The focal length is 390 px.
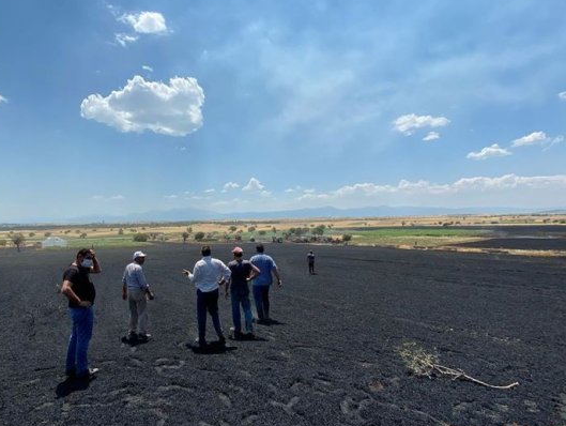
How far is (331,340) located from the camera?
911 cm

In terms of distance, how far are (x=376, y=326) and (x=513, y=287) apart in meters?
11.2

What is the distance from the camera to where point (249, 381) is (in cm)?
638

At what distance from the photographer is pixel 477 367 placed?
7.71 m

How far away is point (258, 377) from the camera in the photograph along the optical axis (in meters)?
6.58

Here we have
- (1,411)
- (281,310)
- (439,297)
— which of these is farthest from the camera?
(439,297)

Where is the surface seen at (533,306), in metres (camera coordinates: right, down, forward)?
(8.53, 3.27, 14.23)

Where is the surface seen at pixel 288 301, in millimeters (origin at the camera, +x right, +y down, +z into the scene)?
(144, 3255, 14121)

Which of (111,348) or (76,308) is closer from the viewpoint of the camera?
(76,308)

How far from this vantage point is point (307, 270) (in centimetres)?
2490

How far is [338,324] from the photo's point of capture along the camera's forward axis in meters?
10.7

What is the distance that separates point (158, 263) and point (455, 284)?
20190mm

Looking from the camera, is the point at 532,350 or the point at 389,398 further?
the point at 532,350

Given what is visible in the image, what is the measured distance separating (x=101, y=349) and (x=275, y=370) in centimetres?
379

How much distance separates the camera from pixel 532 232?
7015 centimetres

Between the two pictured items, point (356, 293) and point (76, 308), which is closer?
point (76, 308)

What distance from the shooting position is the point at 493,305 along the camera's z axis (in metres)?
14.3

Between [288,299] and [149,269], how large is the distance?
13850 millimetres

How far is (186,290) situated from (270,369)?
391 inches

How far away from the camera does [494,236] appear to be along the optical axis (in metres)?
65.0

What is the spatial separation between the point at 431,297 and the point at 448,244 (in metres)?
35.7

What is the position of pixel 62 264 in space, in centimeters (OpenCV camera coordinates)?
(-1707, 408, 2826)

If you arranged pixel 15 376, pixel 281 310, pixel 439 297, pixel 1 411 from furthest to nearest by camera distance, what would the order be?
1. pixel 439 297
2. pixel 281 310
3. pixel 15 376
4. pixel 1 411
